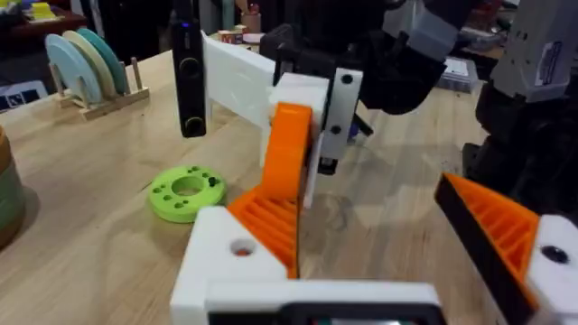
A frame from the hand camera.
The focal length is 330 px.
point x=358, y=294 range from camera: 10 cm
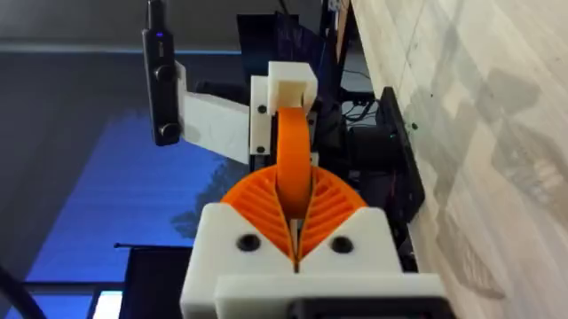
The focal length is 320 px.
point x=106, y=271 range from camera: 238 cm
